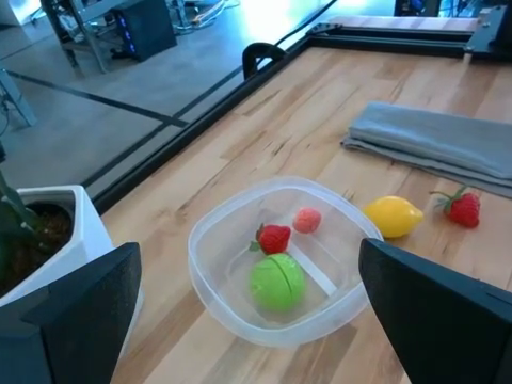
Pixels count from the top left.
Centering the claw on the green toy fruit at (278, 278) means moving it two inches right and five inches down.
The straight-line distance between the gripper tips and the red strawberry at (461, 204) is thirteen inches.
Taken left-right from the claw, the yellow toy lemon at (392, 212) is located seven inches right.
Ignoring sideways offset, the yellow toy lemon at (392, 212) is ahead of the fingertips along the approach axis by nine inches.
